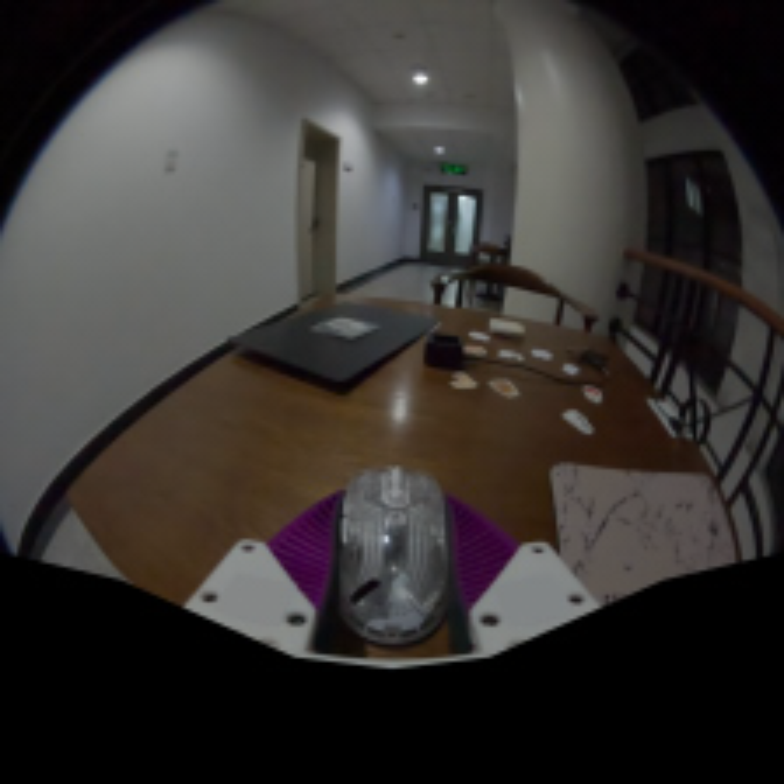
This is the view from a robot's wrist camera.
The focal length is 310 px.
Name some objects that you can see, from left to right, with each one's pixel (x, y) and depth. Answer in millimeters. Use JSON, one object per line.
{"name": "black laptop", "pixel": [341, 344], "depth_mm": 433}
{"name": "black power adapter", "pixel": [442, 351], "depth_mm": 401}
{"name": "small sticker", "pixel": [460, 379], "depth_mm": 378}
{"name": "white small box", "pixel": [498, 327], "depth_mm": 539}
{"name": "small sticker", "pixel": [505, 386], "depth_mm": 369}
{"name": "wooden chair", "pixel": [519, 278], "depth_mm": 1213}
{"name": "small sticker", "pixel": [575, 418], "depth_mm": 313}

